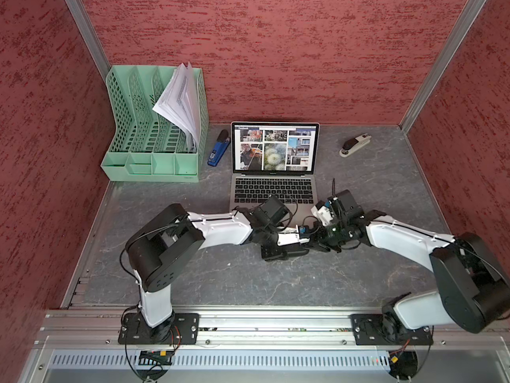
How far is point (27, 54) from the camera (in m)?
0.70
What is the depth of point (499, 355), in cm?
73.0
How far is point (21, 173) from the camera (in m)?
0.69
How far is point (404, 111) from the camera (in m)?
1.21
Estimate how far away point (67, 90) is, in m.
0.85
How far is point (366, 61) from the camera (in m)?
1.03
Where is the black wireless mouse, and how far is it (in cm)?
(269, 252), 80.4 cm
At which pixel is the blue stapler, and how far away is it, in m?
(223, 141), 1.131 m
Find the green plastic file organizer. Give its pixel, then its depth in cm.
(151, 152), 102.4 cm
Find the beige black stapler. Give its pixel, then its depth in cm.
(349, 146), 110.6 cm
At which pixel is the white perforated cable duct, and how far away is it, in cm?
(375, 360), 72.0 cm
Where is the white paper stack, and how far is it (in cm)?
(179, 101), 89.4 cm
